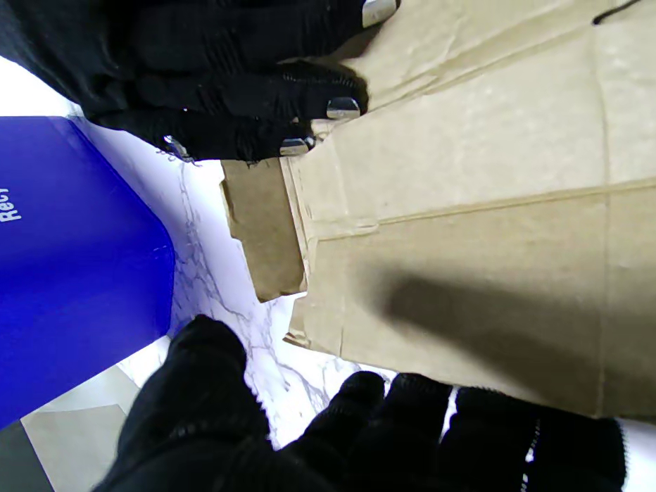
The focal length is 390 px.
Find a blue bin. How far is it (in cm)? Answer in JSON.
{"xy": [47, 252], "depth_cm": 24.8}
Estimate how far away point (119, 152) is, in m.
0.307
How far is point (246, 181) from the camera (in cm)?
17.3
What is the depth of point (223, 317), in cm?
30.3
